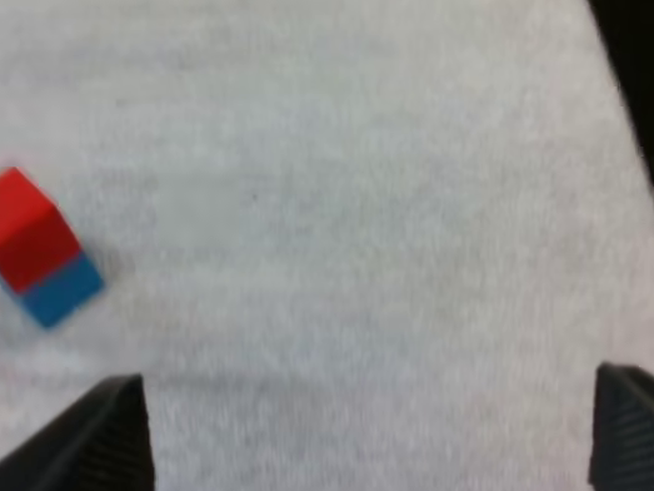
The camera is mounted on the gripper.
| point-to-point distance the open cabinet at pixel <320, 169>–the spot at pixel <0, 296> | can't see any open cabinet |
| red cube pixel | <11, 223> |
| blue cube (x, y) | <60, 289> |
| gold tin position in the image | not visible |
